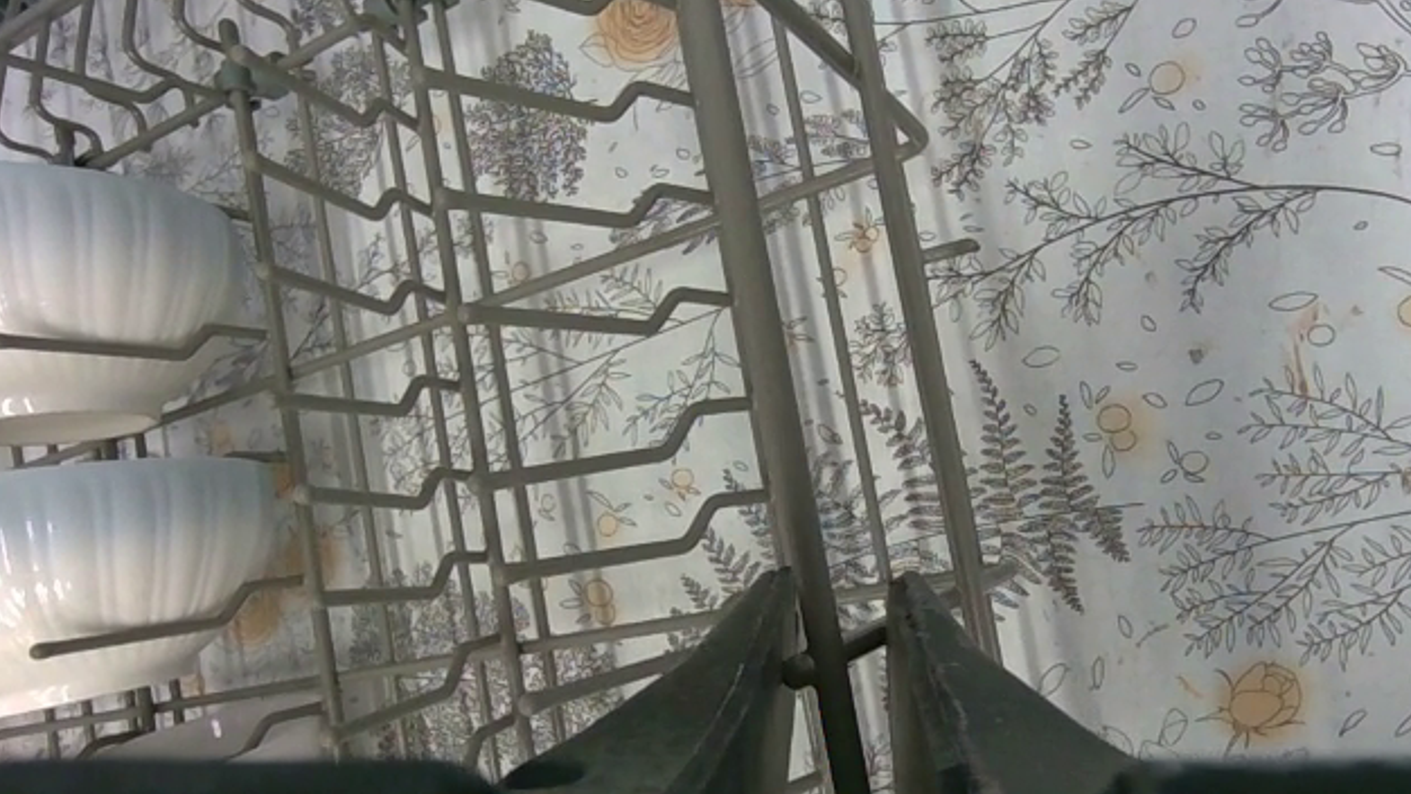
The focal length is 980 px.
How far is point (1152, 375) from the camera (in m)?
0.267
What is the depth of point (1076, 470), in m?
0.275
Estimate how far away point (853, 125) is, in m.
0.300
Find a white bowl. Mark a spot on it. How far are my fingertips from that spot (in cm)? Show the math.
Where the fingertips would meet: pixel (840, 593), depth: about 14.9 cm
White bowl: pixel (30, 249), depth: about 27.2 cm
Ahead = object depth - fingertip depth = 27.2 - 14.9 = 12.3 cm
Right of the fingertips: about -23.0 cm
Down from the fingertips: about -8.2 cm
Total distance = sqrt(ahead^2 + right^2 + down^2) = sqrt(12.3^2 + (-23.0)^2 + (-8.2)^2) = 27.3 cm
